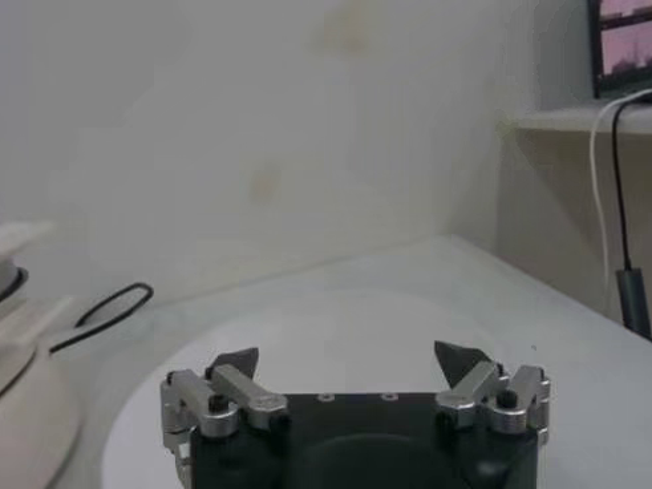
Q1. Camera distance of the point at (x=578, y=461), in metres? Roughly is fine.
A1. 0.26 metres

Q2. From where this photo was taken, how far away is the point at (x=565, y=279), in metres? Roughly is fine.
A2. 0.78 metres

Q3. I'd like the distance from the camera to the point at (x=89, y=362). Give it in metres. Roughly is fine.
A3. 0.52 metres

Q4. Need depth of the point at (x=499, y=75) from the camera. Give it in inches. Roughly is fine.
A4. 26 inches

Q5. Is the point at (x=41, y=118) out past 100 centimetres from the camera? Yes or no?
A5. no

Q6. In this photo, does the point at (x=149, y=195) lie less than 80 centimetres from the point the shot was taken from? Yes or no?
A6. yes

